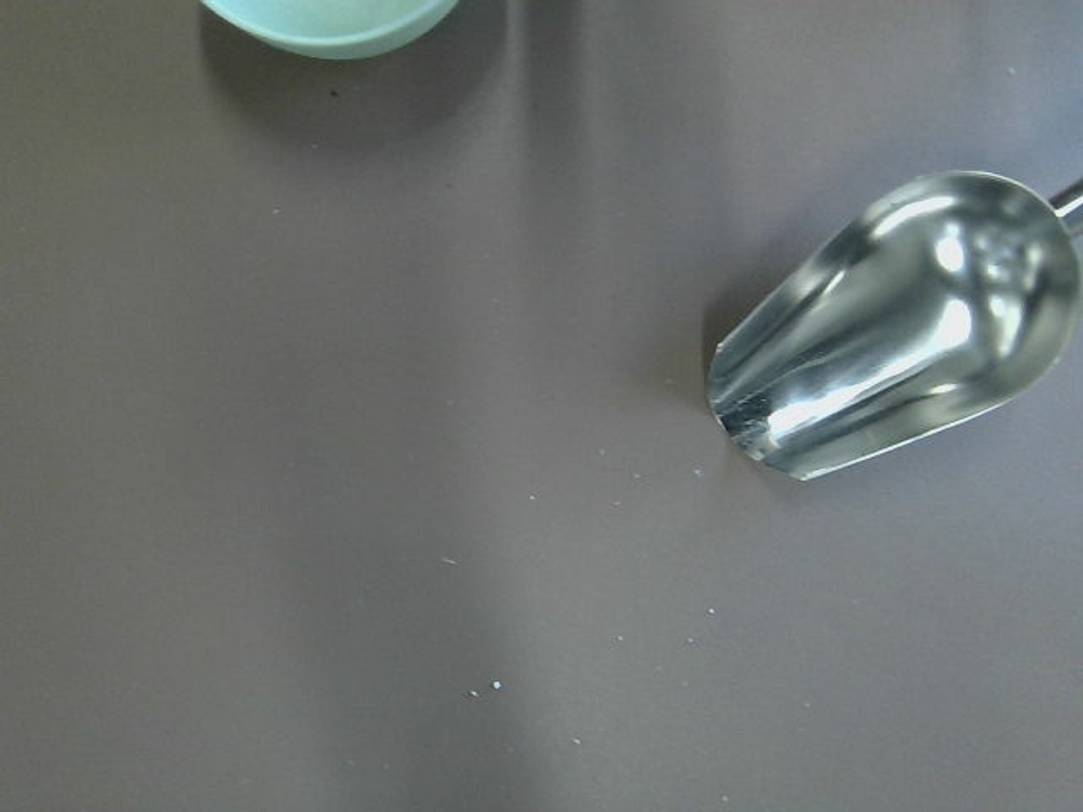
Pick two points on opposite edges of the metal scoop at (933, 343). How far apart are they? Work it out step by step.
Physical size ≈ 9.5 cm
Edges: (845, 229), (985, 411)
Apparent size = √((985 - 845)² + (411 - 229)²) = 230 px
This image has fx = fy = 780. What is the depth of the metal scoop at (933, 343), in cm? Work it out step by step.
Depth = focal length × physical size / apparent size = 780 × 9.5 / 230 = 32.2 cm
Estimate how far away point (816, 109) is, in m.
0.345
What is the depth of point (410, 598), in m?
0.352
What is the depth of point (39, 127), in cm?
34.7
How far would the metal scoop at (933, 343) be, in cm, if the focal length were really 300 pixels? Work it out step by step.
Depth = focal length × physical size / apparent size = 300 × 9.5 / 230 = 12.4 cm
